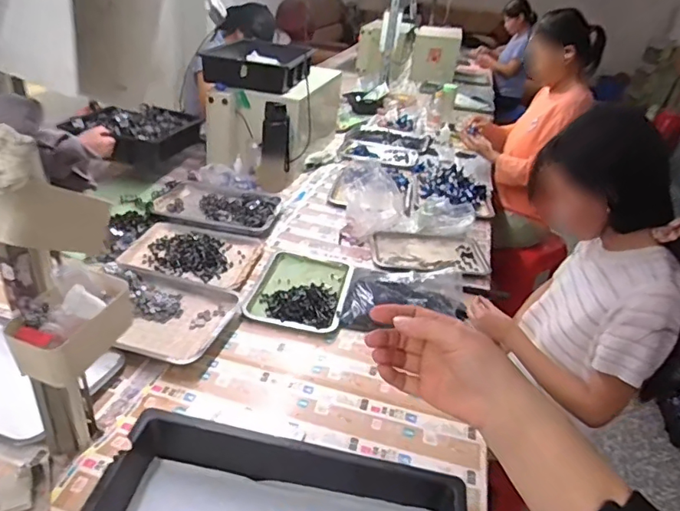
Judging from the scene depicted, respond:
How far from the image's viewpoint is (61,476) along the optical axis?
2.192 ft

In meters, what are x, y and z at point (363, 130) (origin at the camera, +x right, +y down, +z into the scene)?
(0.097, -0.539, 2.284)

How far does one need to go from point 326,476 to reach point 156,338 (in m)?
0.481

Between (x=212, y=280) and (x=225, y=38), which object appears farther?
(x=225, y=38)

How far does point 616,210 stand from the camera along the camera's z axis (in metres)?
0.904

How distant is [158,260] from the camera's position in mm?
1205

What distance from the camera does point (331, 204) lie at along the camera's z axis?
5.258ft

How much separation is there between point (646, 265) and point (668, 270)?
34 millimetres

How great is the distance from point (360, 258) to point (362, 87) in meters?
1.677

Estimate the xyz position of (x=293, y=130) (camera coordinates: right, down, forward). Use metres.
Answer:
(-0.149, -0.382, 1.608)

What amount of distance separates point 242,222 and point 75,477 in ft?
2.701

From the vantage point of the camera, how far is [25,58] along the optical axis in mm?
455

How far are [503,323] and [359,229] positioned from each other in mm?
542

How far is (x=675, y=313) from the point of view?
0.875 meters

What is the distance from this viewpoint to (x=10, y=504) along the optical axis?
61.1cm

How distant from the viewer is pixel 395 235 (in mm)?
1453

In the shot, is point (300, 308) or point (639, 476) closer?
point (300, 308)

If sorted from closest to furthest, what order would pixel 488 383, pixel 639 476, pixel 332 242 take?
1. pixel 488 383
2. pixel 332 242
3. pixel 639 476

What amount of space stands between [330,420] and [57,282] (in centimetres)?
48.7

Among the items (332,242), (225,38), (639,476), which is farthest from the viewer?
(225,38)

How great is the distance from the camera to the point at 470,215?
1493mm

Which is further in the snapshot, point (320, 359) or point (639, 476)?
point (639, 476)

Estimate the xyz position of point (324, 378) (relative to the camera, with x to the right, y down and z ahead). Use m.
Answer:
(-0.030, 0.231, 0.945)
